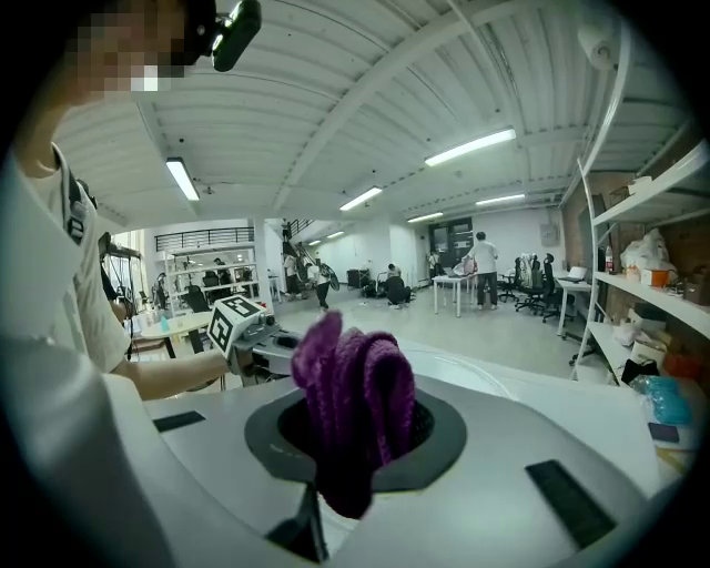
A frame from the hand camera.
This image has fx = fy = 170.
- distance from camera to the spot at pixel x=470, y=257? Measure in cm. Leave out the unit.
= 343.4
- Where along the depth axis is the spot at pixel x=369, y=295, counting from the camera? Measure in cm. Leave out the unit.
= 568.5
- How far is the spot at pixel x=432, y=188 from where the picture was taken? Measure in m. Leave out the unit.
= 3.594
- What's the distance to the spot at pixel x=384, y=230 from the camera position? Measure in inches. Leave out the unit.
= 201.3
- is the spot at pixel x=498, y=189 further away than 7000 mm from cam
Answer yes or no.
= no
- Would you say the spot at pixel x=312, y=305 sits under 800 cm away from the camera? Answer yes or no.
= yes
